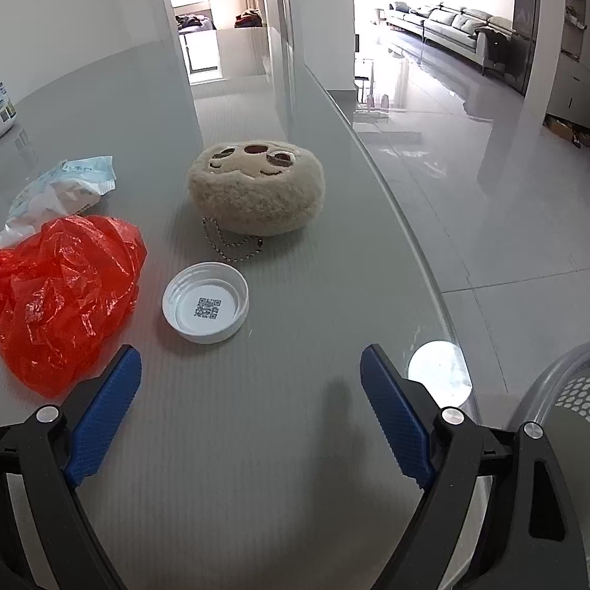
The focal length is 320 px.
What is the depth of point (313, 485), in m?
0.097
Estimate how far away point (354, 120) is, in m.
1.743
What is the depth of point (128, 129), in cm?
30.7
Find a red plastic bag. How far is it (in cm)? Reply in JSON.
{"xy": [53, 294], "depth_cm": 11.7}
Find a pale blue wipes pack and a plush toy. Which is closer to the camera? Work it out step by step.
Pale blue wipes pack: at (73, 185), depth ~ 18.8 cm
Plush toy: at (255, 188), depth ~ 14.3 cm
Depths: 14.3 < 18.8
Closer to the camera: plush toy
